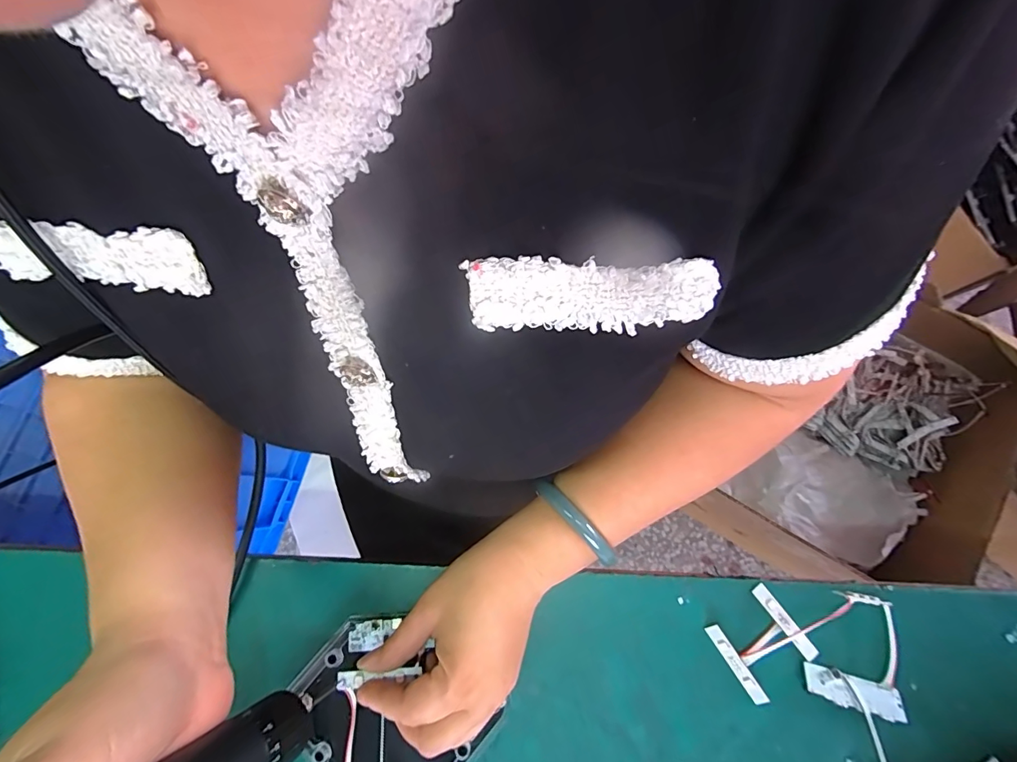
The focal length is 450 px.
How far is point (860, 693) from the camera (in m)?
0.295
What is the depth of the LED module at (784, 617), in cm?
31.2
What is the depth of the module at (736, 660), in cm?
30.9
